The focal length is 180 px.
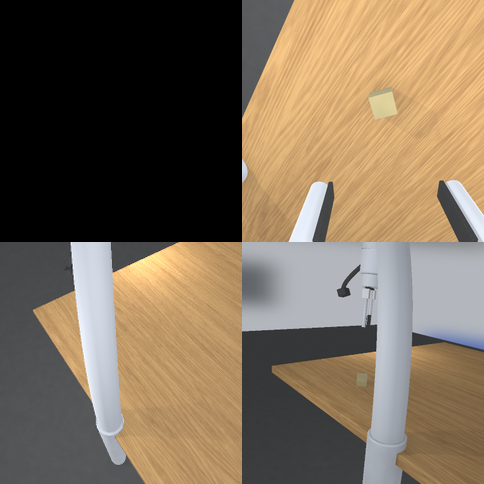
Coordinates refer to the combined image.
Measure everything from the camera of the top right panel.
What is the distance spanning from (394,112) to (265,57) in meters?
1.00

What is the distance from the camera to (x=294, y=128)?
0.33 m

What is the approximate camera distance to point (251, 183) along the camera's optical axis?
38.9 centimetres

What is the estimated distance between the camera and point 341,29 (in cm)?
26.6

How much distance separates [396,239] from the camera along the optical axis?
414mm

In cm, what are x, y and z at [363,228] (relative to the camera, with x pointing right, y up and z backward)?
(0.0, -24.2, -41.0)

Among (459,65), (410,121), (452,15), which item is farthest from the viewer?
(410,121)

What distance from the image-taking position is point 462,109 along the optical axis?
0.29m

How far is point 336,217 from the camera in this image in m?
0.41

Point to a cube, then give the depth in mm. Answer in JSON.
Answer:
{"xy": [382, 103], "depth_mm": 265}

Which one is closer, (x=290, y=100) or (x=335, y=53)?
(x=335, y=53)

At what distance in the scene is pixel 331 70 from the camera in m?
0.29

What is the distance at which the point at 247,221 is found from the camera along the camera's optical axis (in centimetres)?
43.3

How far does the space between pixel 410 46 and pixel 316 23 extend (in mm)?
141

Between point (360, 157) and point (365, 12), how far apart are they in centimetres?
23.7

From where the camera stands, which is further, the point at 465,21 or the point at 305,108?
the point at 305,108

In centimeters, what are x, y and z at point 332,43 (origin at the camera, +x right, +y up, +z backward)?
(-4.6, 11.6, -27.4)

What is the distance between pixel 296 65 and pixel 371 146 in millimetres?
187
